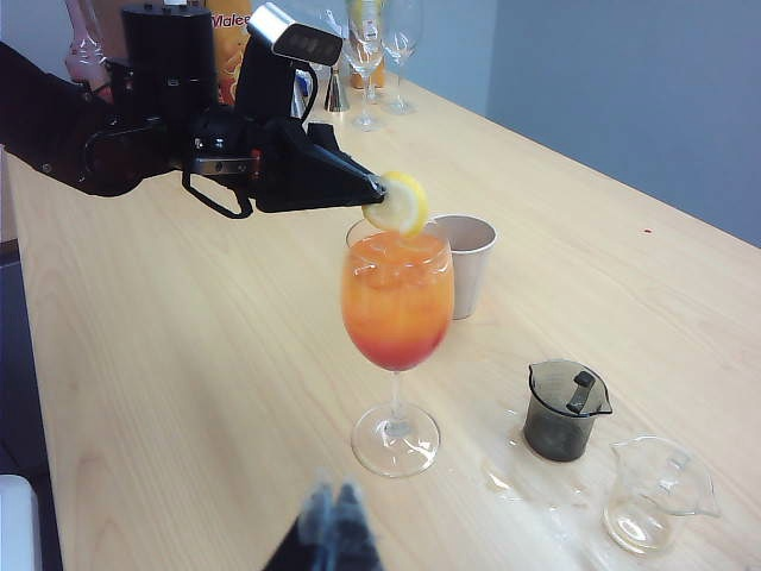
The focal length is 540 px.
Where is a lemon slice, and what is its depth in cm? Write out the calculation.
Position in the image: (402, 211)
Opposite edges: (386, 228), (415, 181)
Apparent size = √((415 − 386)² + (228 − 181)²) = 55 px
True size ≈ 3.8 cm
Depth = focal length × true size / apparent size = 540 × 3.8 / 55 = 37.3 cm
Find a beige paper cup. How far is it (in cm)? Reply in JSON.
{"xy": [471, 234], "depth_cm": 57.1}
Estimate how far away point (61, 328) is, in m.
0.574
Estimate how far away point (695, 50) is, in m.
1.531
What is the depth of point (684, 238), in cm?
70.1
